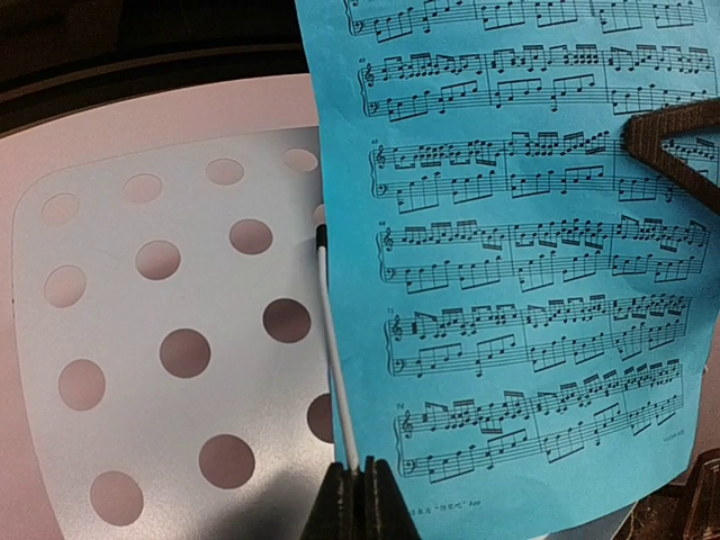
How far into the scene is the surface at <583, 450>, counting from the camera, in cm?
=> 12.5 centimeters
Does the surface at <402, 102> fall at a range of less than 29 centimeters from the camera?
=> Yes
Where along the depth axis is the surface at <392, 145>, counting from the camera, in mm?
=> 169 millimeters
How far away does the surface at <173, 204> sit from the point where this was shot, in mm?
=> 166 millimeters
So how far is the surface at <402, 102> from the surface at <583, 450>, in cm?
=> 16.9 centimeters
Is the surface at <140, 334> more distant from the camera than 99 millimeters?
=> Yes
